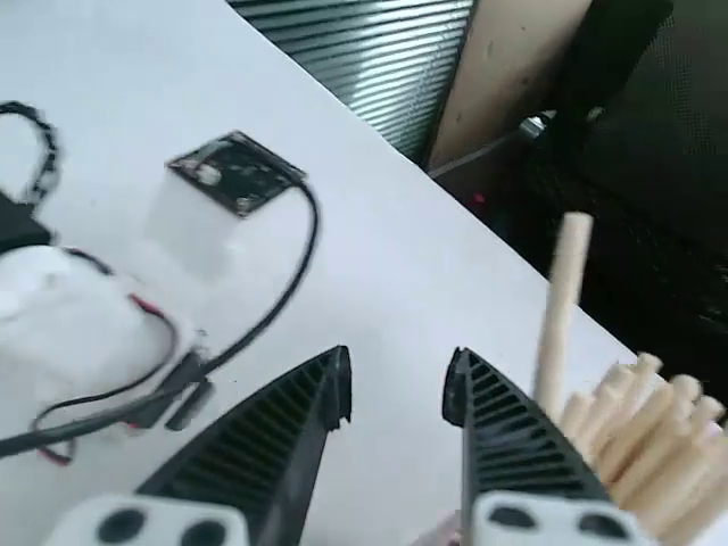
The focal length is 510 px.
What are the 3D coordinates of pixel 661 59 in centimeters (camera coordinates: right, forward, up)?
(34.0, 61.1, 25.4)

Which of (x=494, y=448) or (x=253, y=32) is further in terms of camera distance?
(x=253, y=32)

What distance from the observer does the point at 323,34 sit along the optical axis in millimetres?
873

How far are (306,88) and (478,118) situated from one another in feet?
2.653

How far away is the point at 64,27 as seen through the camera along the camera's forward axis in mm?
478

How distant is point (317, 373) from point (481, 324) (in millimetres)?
274

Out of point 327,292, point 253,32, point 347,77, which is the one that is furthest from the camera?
point 347,77

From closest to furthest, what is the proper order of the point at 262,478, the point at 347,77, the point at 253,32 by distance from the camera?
the point at 262,478 < the point at 253,32 < the point at 347,77

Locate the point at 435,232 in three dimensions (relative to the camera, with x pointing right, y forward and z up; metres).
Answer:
(0.050, 0.432, 0.034)

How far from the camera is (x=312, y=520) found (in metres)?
0.268

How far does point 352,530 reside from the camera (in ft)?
0.895

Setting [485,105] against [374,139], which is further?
[485,105]

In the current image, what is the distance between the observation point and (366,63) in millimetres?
975

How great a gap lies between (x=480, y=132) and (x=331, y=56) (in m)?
0.511

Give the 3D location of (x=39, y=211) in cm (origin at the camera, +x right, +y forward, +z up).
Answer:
(-22.9, 35.0, 4.2)

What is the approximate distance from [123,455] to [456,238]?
0.943 ft

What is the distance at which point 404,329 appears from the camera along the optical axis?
0.362 metres

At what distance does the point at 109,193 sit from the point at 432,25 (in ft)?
2.685

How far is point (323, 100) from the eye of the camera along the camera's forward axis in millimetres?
514

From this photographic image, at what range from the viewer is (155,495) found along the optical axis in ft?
0.262

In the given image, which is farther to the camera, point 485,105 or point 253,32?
point 485,105

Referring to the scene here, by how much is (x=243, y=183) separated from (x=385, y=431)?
0.601ft

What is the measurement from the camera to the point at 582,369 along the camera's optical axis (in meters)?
0.371
